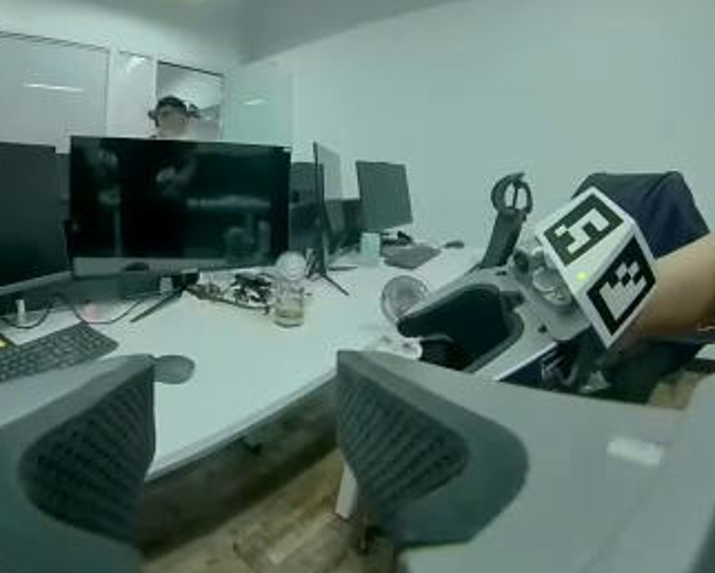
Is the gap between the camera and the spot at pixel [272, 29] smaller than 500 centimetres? Yes.
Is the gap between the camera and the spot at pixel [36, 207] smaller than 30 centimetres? No.
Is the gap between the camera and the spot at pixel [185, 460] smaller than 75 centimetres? Yes.
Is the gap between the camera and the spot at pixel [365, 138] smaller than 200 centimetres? No.
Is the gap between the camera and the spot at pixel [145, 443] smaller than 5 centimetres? No.
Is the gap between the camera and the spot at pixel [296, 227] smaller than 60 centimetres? No.
